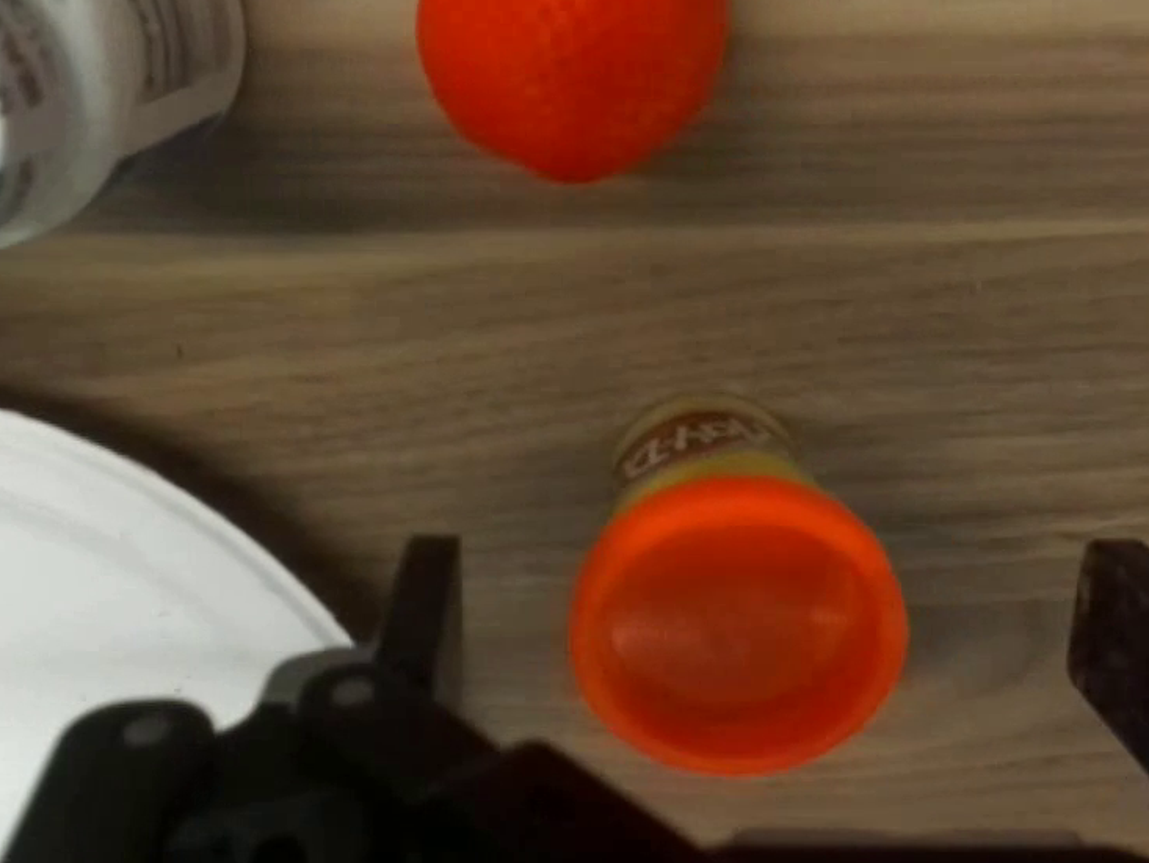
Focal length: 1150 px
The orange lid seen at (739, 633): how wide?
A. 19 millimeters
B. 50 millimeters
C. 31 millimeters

B.

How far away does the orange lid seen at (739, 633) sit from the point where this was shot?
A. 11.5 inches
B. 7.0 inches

B.

